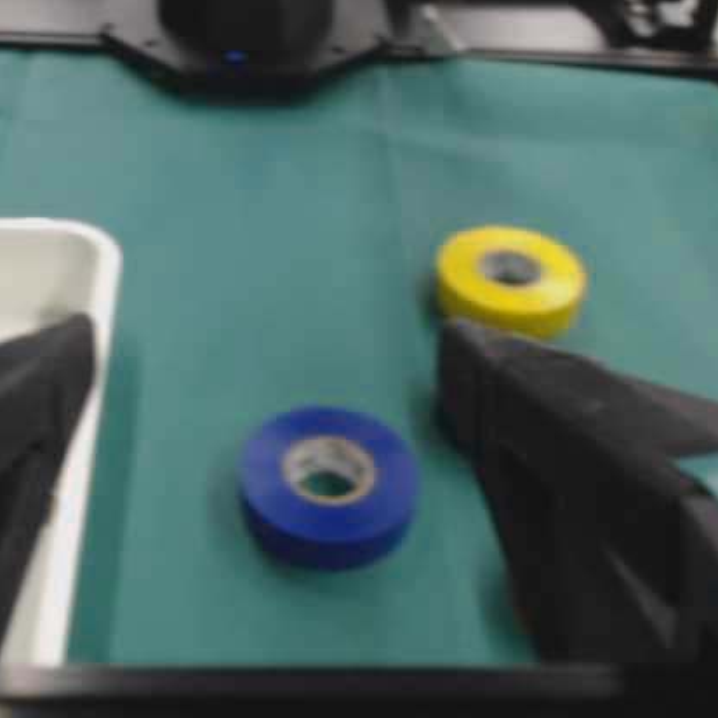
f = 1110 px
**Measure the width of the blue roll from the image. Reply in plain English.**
About 7.2 centimetres across.

